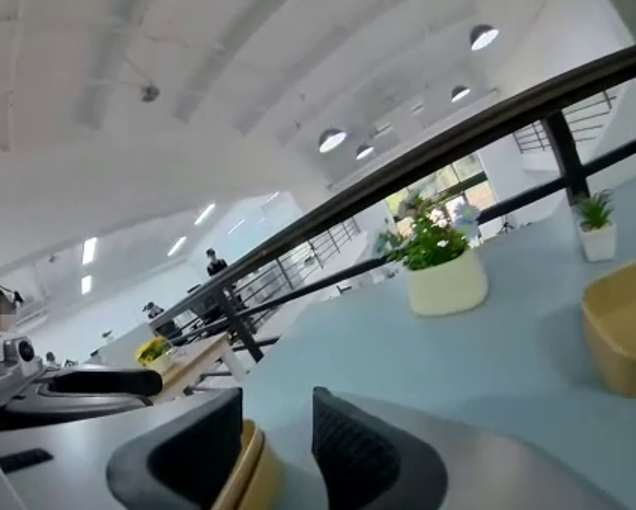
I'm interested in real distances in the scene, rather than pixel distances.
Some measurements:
What distance separates the point at x=301, y=415 from the point at x=370, y=109?
The real-world distance between the point at x=301, y=415 and the point at x=370, y=109 is approximately 6.23 m.
Estimate the distance from the camera to the point at x=370, y=109.
The camera is separated from the point at x=370, y=109 by 5.08 m.
How far away does the point at x=167, y=176 sit from the point where this was shot?
The depth of the point at x=167, y=176 is 2.59 m.
how far is the point at x=101, y=154 from the point at x=125, y=206 in real life
The point at x=125, y=206 and the point at x=101, y=154 sit about 0.79 m from each other.
Which is further off, the point at x=101, y=154 or the point at x=472, y=227?
Of the point at x=101, y=154 and the point at x=472, y=227, the more remote from the camera is the point at x=101, y=154.
From where the camera sits, does the point at x=125, y=206 lie nearer than the point at x=301, y=415? Return a boolean.
False
how about the point at x=92, y=146, is it farther than 1 m from the camera
Return a boolean.
True
